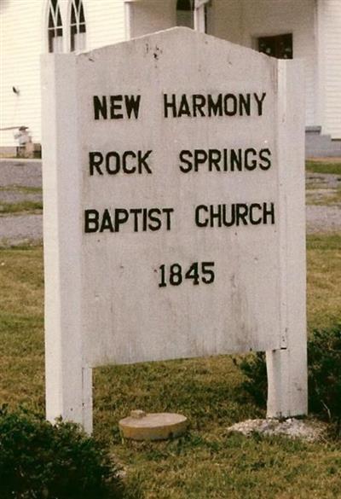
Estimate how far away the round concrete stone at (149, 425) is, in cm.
609.8
